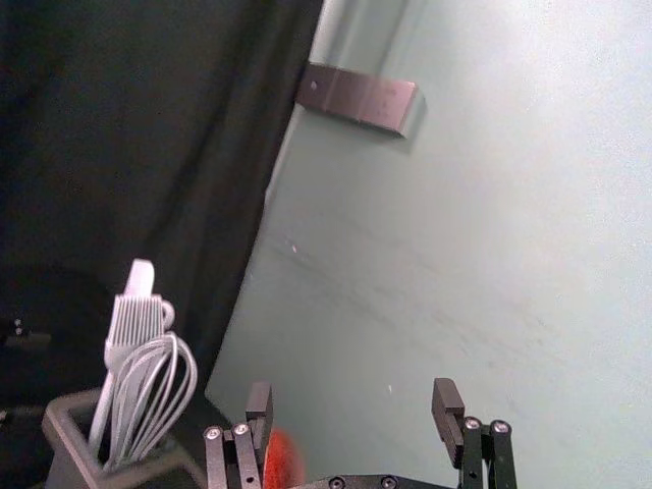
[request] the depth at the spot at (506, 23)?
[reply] 0.66 meters
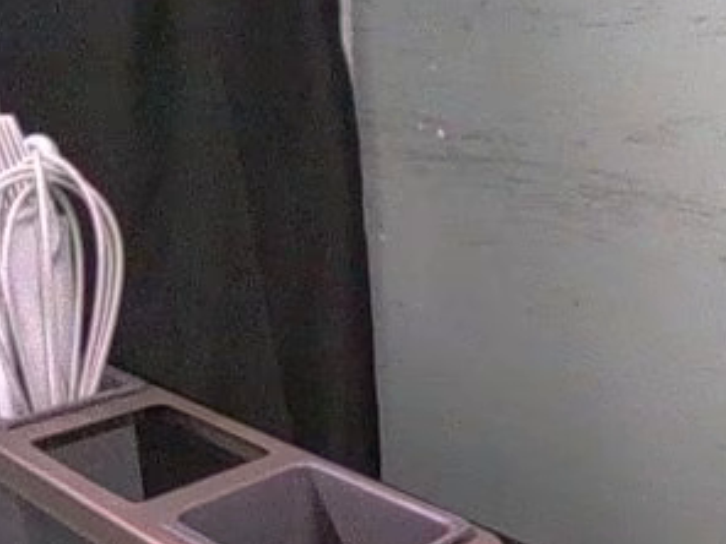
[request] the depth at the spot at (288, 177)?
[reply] 1.00 meters
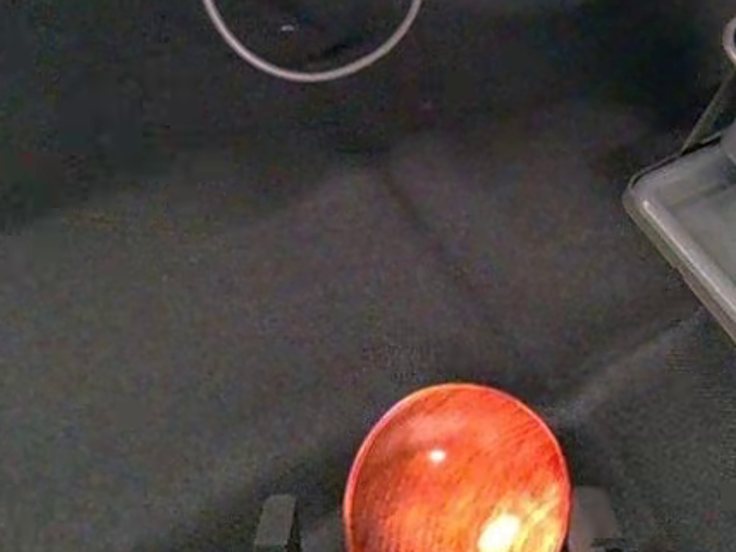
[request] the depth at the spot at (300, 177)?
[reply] 0.27 meters
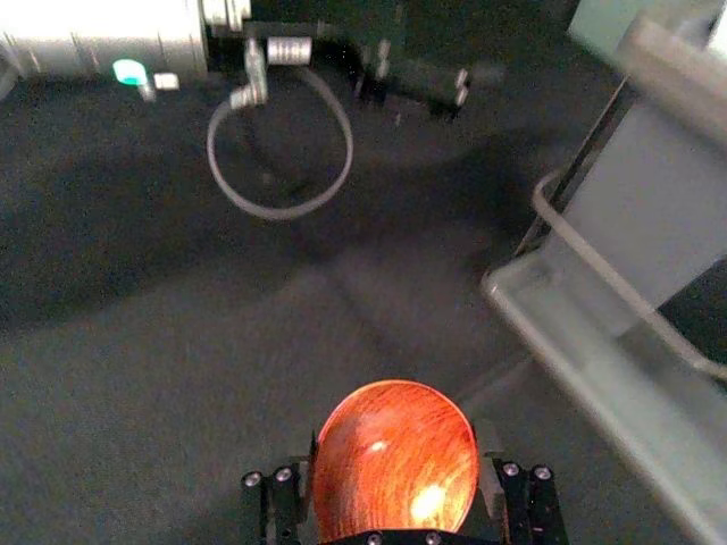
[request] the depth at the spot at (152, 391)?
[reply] 0.23 meters
